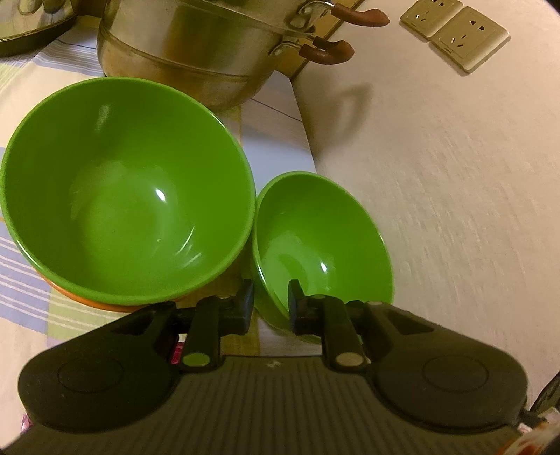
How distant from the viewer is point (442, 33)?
216mm

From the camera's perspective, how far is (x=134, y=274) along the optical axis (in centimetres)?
15.7

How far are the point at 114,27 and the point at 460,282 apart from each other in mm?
436

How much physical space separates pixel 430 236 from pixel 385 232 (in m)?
0.058

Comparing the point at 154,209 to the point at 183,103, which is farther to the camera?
the point at 154,209

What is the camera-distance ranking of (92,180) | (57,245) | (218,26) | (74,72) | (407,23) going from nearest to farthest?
1. (57,245)
2. (92,180)
3. (218,26)
4. (74,72)
5. (407,23)

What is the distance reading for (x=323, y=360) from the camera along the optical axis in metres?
0.062

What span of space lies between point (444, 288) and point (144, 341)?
24.7cm

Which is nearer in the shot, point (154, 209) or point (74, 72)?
point (154, 209)

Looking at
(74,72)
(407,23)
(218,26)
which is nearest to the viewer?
(218,26)

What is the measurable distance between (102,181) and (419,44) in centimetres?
40.4

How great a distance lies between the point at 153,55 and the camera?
20.2cm

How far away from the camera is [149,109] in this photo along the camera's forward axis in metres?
0.163

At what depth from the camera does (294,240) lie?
0.847ft

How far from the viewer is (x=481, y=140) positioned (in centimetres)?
18.8

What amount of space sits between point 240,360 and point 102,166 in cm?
17.9

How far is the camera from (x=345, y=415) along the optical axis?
0.134 ft

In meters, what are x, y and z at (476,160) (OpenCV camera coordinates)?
(0.197, -0.060, 0.194)

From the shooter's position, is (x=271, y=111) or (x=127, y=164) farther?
(x=271, y=111)

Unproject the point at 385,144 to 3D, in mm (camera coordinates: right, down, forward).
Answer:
(141, -99, 298)

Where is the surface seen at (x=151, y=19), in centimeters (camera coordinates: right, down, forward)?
(-11.6, -19.2, 17.1)

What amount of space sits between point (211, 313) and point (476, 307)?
0.734 feet

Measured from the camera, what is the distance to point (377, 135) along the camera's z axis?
12.29 inches
